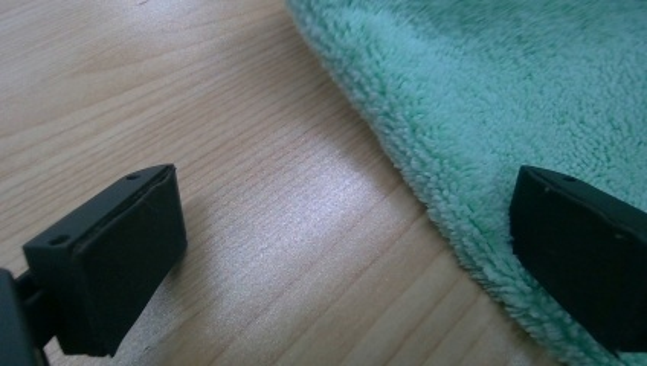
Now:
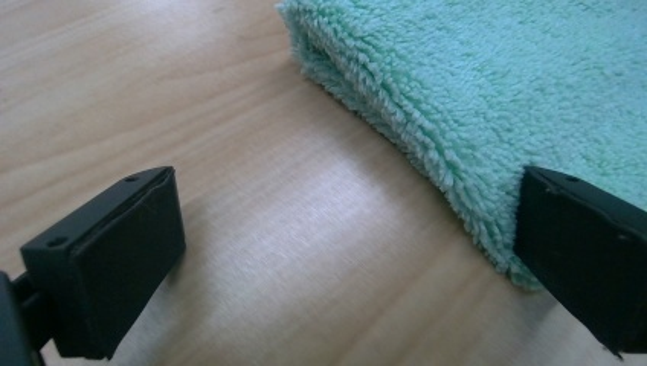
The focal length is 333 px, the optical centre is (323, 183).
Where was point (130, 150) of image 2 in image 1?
[40, 145]
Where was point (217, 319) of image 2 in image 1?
moved
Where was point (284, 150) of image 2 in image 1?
[195, 141]
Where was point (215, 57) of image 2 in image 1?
[135, 50]
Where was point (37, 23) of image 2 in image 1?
out of view
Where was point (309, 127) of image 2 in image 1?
[222, 118]
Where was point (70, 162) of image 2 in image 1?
out of view
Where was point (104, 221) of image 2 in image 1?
on the gripper
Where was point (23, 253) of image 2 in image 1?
on the gripper
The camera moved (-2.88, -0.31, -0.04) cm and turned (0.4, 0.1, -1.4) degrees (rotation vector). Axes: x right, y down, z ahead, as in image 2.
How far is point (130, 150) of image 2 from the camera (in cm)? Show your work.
Same point in image 1: (40, 145)
Lens distortion: small
Without the rotation = (40, 145) rotated by (-0.4, -0.1, 1.4) degrees = (40, 140)
Parallax in x = 40 − 130 = -90 px
Pixels from centre = 40 − 323 = -283 px
Depth = (focal length × move right − pixels from centre × move ahead) / parallax = (333 × (-2.88) − (-283) × (-0.04)) / (-90) = (-959.04 − 11.32) / (-90) = -970.36 / (-90) = 10.8 cm
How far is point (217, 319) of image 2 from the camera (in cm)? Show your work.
Same point in image 1: it moved, so can't triangulate
Depth ≈ 8.7 cm
